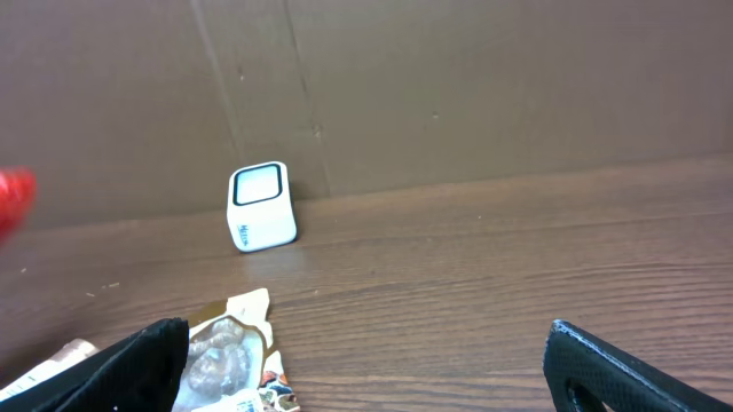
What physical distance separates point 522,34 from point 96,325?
67.2 cm

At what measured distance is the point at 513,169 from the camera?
610mm

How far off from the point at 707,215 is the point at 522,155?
0.241 m

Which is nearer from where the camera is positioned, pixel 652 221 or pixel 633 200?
pixel 652 221

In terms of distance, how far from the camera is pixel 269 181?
56.0 centimetres

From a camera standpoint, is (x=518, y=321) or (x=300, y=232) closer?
(x=518, y=321)

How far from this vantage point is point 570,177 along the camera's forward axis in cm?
57.0

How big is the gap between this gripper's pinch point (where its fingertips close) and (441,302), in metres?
0.296

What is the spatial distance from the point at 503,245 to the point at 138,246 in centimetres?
57.3

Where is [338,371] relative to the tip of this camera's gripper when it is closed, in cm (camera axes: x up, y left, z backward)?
(-10.8, 2.1, -22.3)

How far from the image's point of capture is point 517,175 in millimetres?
609

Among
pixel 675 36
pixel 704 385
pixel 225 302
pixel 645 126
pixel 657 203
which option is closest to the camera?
pixel 704 385

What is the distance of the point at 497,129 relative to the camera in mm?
586

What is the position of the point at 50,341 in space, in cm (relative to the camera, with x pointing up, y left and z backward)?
(-15.8, 36.0, -42.4)

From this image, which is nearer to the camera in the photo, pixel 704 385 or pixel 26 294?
pixel 704 385

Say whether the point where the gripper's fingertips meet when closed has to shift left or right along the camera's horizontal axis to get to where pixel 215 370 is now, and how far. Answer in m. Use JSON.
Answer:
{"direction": "left", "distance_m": 0.125}

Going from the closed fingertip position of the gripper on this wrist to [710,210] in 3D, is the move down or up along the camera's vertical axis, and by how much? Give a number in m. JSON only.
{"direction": "up", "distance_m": 0.029}

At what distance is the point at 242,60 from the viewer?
589mm

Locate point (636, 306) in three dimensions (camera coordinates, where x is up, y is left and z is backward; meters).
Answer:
(-0.089, -0.240, -0.324)

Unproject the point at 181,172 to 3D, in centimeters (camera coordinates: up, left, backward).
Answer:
(6.1, 33.9, -69.1)

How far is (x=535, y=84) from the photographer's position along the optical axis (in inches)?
21.66

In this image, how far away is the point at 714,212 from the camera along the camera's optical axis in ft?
1.403

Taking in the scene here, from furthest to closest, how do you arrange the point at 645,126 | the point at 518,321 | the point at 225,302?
the point at 645,126 > the point at 225,302 > the point at 518,321

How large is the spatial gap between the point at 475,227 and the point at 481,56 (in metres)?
0.255

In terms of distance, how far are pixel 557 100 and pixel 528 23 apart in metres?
0.120

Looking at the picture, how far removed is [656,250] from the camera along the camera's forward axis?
1.264 feet

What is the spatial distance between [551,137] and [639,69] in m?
0.143
